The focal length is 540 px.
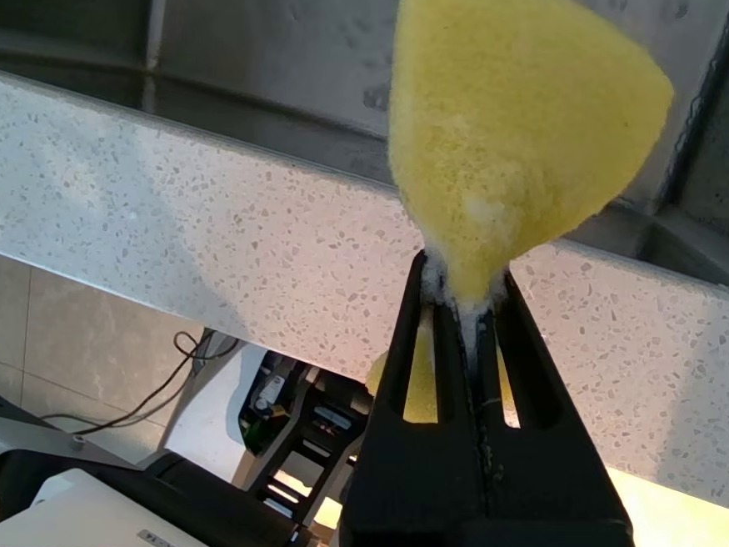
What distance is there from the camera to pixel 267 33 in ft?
1.605

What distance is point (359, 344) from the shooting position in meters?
0.285

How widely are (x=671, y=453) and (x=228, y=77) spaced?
459 mm

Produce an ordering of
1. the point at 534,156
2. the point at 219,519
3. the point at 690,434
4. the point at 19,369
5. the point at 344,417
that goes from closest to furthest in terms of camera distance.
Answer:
the point at 534,156, the point at 690,434, the point at 219,519, the point at 344,417, the point at 19,369

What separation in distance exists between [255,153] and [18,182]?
0.488 ft

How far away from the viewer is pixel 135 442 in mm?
1470

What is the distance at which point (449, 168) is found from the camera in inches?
4.08

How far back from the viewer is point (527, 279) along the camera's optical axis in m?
0.255

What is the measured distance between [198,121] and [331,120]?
6.25 inches

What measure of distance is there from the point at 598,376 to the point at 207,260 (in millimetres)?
213

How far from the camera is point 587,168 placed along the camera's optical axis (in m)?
0.105

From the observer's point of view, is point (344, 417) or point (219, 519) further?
point (344, 417)

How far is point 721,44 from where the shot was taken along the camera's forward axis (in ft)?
1.279

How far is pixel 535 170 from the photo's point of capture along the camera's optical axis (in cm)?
10.2

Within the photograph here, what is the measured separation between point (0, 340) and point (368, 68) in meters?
1.522

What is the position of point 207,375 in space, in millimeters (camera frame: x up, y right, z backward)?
(-205, -313, -1094)

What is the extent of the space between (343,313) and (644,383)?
0.154 metres

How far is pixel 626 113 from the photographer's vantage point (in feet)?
0.342

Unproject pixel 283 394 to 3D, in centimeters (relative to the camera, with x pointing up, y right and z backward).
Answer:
(-23.9, -15.8, -106.1)

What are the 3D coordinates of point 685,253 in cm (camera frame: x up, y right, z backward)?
(1.2, 19.0, -30.3)

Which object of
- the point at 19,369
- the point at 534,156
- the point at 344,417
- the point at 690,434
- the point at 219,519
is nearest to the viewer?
the point at 534,156

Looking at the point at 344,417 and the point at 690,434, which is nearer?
the point at 690,434

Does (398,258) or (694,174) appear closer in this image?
(398,258)
